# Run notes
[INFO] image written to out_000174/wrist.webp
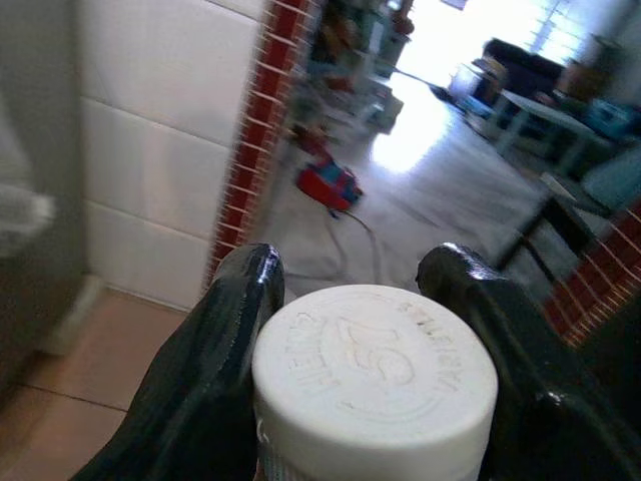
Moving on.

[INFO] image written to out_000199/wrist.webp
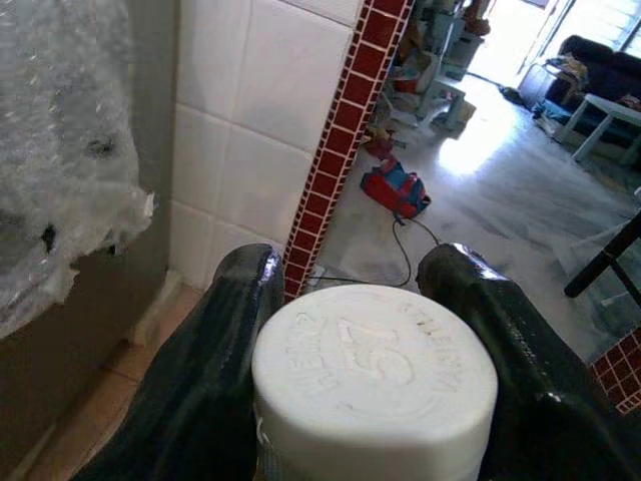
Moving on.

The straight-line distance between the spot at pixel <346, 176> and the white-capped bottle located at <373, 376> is 72.0 centimetres.
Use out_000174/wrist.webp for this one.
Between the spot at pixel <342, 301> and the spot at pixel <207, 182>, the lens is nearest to the spot at pixel <342, 301>.
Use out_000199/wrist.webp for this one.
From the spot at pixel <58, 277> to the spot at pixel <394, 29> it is 56.0 centimetres.
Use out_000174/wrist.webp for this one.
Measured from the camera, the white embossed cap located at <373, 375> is 6.0 centimetres away.
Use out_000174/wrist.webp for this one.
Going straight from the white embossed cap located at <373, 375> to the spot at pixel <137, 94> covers 78.8 centimetres.
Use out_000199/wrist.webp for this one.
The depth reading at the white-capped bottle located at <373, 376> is 6.0 centimetres.
